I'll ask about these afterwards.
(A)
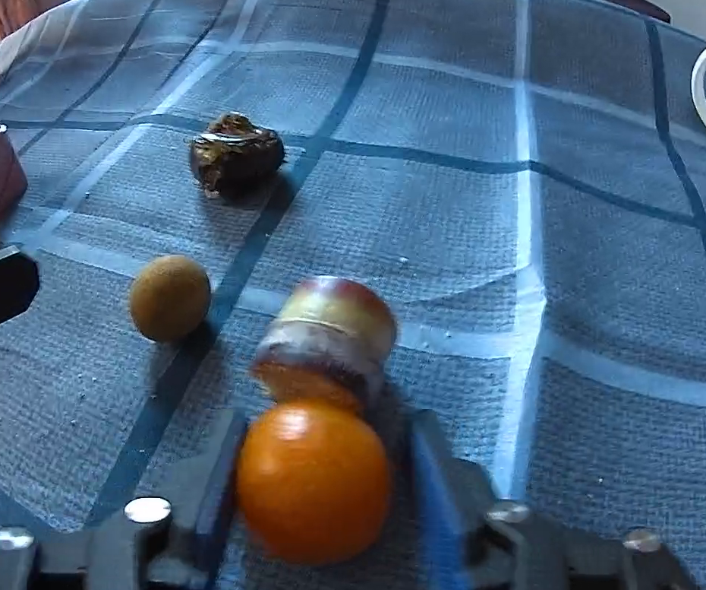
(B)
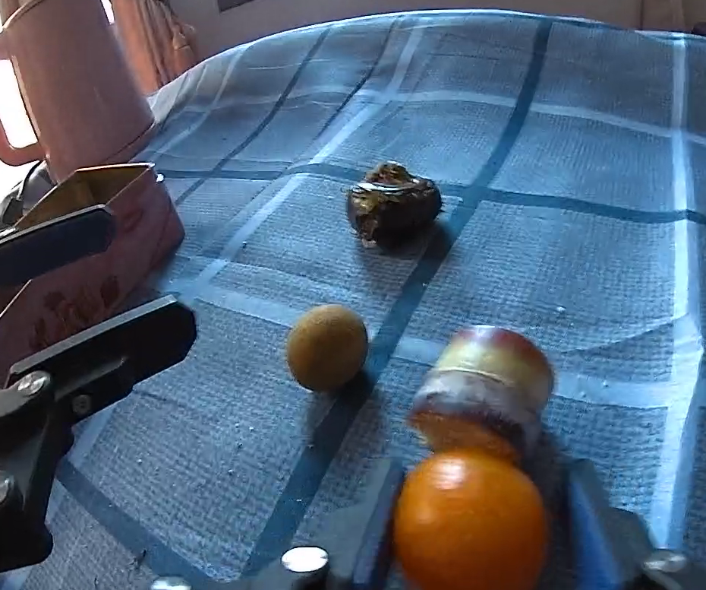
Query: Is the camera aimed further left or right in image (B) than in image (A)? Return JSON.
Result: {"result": "left"}
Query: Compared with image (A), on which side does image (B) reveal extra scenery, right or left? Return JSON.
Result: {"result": "left"}
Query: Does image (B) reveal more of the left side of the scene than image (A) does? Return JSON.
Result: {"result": "yes"}
